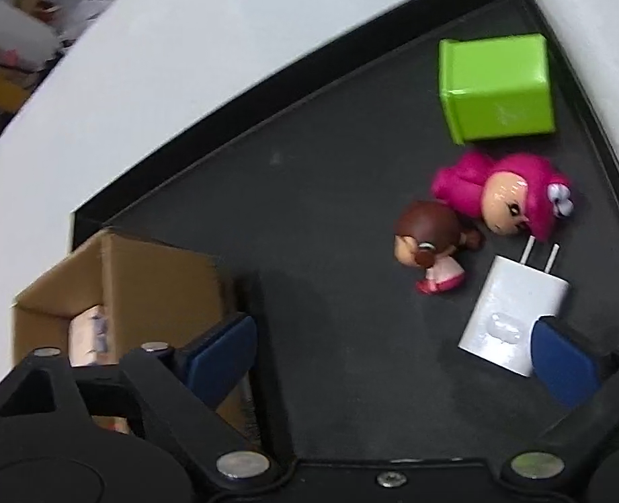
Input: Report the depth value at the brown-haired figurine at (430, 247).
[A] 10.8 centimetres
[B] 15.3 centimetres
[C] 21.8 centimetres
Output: C
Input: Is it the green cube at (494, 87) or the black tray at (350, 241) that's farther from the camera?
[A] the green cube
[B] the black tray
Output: B
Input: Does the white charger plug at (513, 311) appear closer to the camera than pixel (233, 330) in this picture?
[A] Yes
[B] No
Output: B
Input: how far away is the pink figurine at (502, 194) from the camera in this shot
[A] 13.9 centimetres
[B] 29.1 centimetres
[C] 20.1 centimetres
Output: C
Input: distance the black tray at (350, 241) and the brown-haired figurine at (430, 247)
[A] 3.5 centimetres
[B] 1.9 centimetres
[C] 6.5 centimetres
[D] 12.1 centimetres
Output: C
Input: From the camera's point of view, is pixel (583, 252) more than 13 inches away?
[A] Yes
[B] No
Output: B
